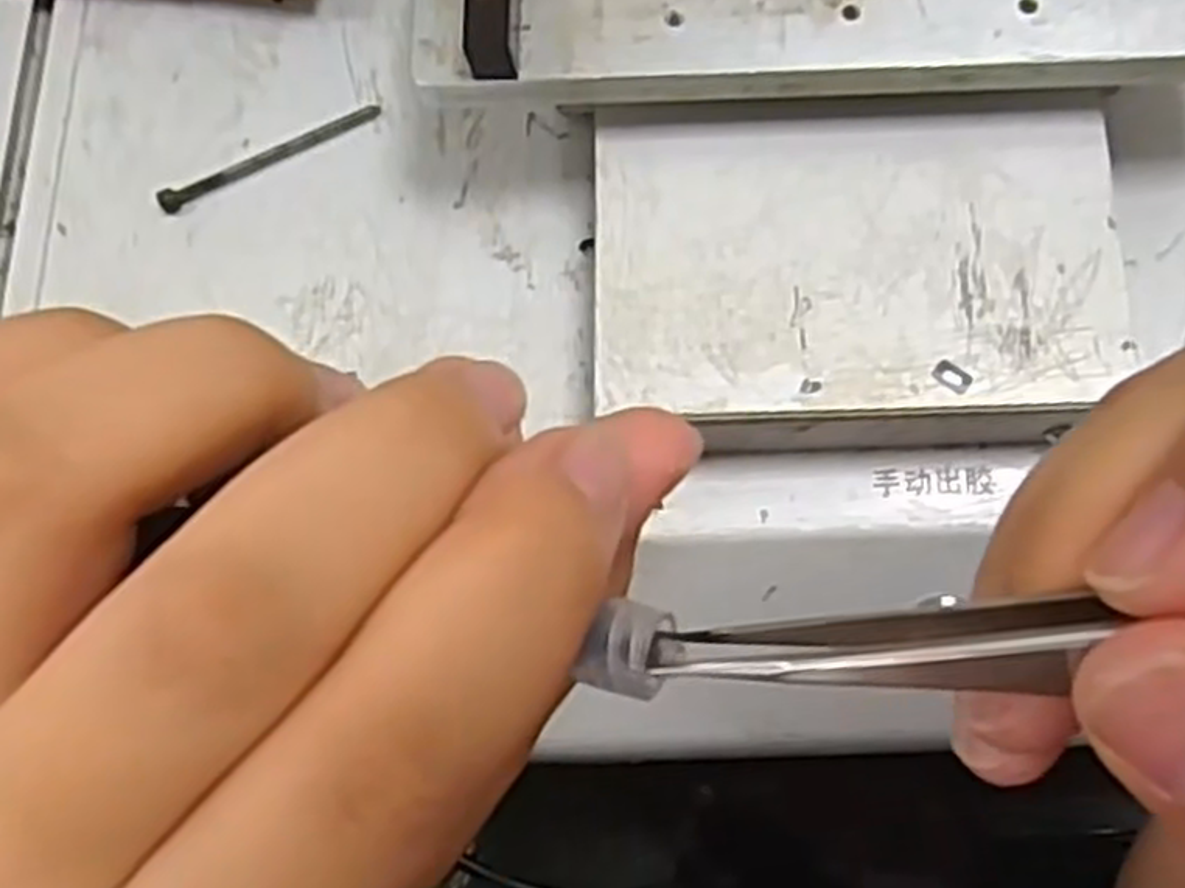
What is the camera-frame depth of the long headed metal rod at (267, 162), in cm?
29.5
